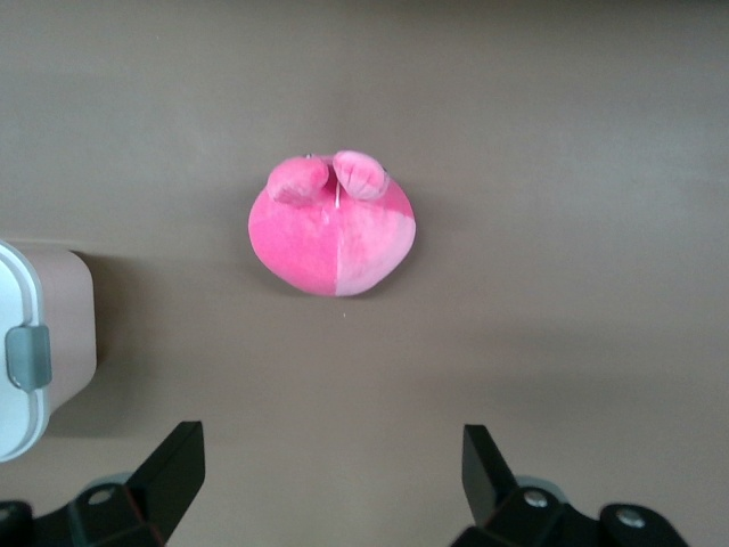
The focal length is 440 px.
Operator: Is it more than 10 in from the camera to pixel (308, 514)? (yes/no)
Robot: yes
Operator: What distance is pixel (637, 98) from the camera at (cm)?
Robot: 55.8 cm
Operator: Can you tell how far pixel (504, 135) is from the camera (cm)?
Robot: 56.3 cm
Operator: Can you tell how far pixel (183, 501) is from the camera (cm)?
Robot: 13.3 cm
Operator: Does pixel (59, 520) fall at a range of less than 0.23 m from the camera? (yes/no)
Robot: yes
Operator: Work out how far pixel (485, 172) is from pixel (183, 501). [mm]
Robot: 524 mm
